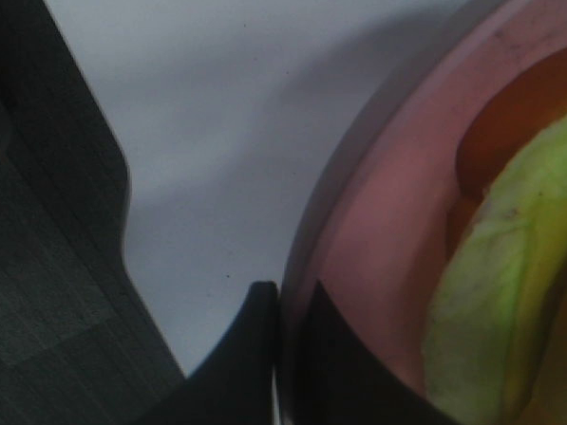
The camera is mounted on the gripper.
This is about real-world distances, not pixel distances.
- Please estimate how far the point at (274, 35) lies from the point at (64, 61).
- 0.739 m
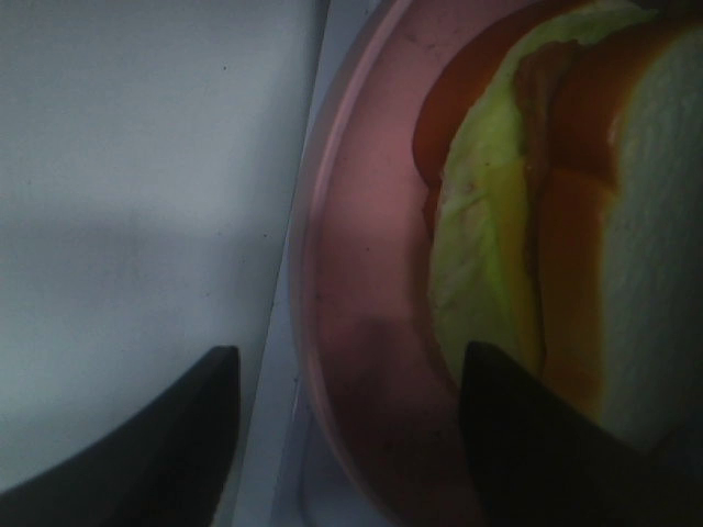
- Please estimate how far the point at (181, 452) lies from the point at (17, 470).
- 0.141 m
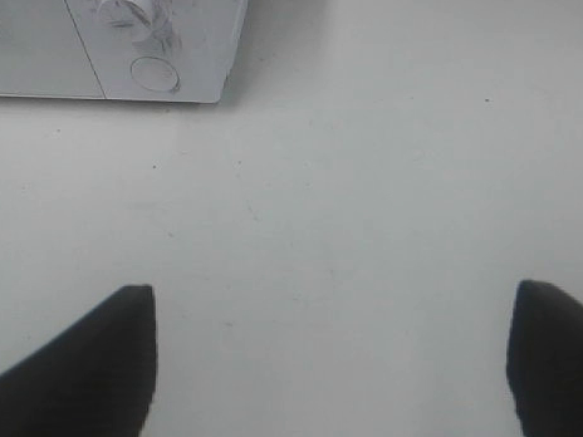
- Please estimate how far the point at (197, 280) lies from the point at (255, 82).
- 0.194 m
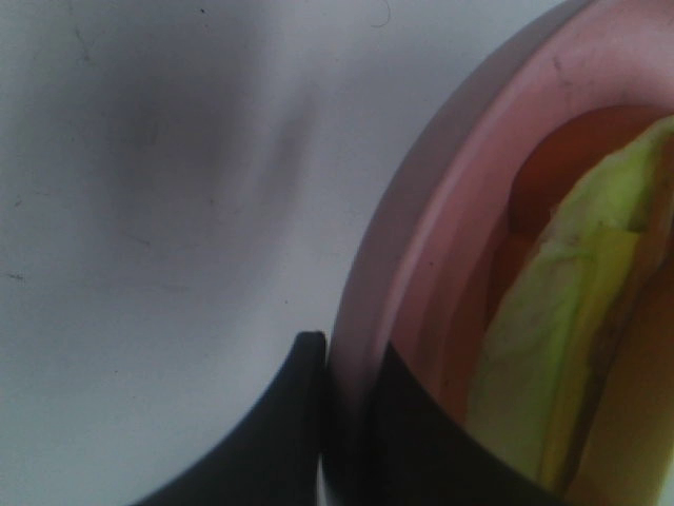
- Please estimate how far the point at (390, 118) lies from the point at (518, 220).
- 0.153 m
